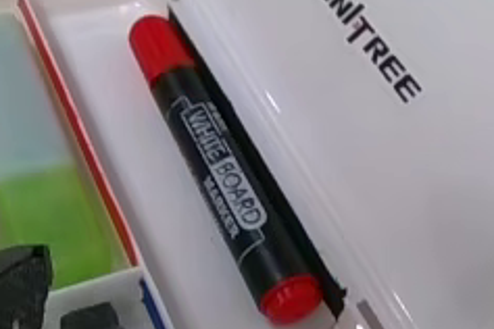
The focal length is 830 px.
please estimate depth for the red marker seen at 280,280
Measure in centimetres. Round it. about 22 centimetres
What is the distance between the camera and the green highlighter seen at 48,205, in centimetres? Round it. about 23 centimetres
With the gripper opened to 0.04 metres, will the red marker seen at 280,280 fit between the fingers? yep
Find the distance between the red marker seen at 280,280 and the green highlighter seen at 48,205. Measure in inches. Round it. about 3 inches
